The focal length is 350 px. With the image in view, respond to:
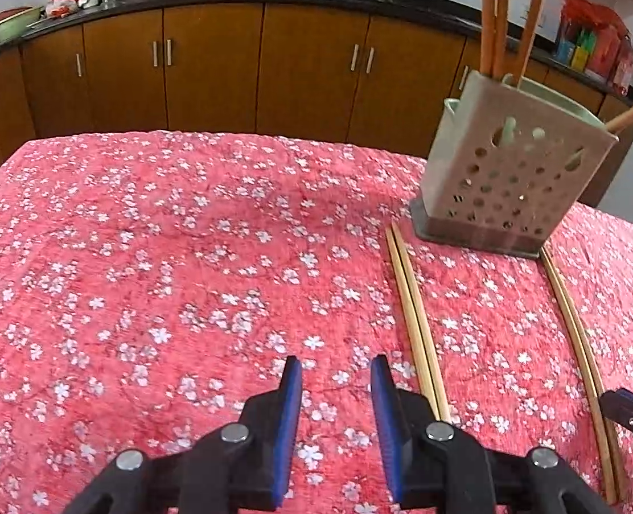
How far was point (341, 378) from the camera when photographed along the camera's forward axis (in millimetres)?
183

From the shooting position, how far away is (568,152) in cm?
19.9

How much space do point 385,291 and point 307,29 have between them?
1.187 metres

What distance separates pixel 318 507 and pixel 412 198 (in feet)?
0.878

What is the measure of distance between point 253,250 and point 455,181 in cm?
15.3

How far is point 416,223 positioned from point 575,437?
20.9 cm

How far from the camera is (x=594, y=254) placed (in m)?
0.308

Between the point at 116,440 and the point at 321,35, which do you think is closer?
the point at 116,440

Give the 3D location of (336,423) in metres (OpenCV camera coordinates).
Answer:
(0.009, 0.084, 0.163)

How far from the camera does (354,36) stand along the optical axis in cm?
108.2

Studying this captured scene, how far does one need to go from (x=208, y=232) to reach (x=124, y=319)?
9.2cm

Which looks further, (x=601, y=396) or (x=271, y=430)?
(x=601, y=396)

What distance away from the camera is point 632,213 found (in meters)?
1.294

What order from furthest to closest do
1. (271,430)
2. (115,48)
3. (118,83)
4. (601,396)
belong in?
1. (118,83)
2. (115,48)
3. (601,396)
4. (271,430)

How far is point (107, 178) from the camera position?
0.963 feet

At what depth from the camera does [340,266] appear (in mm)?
244

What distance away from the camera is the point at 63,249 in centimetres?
22.4

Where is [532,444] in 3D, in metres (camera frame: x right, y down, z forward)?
(0.128, 0.110, 0.157)

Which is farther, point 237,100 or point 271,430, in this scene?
point 237,100

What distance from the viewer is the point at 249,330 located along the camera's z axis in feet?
0.650

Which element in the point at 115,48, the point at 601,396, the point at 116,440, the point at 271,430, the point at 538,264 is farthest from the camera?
the point at 115,48

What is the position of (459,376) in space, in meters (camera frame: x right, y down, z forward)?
(0.086, 0.071, 0.189)

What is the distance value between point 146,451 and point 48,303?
13.0cm
